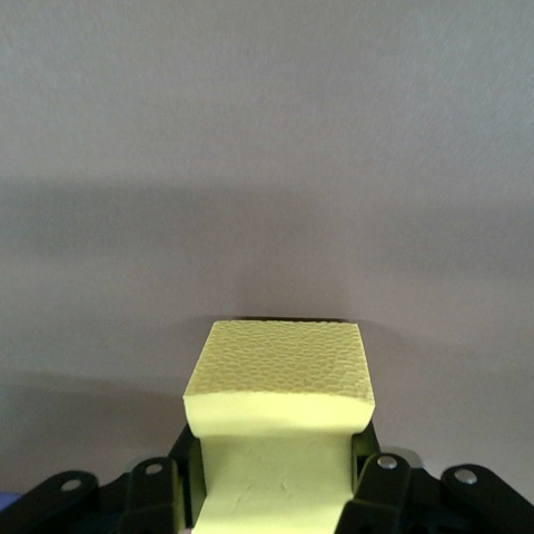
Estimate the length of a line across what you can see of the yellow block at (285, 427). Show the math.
Physical size ~ 5.3 cm
Endpoints: (191, 427), (364, 427)
Size in pixels = 364 - 191 = 173 px
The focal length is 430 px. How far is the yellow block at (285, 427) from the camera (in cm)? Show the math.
Depth = focal length * physical size / size in pixels = 430 * 5.3 / 173 = 13.2 cm
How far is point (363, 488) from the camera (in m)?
0.103
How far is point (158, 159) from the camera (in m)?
0.177
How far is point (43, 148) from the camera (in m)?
0.176
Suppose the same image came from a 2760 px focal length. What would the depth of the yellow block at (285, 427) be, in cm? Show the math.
Depth = focal length * physical size / size in pixels = 2760 * 5.3 / 173 = 84.6 cm
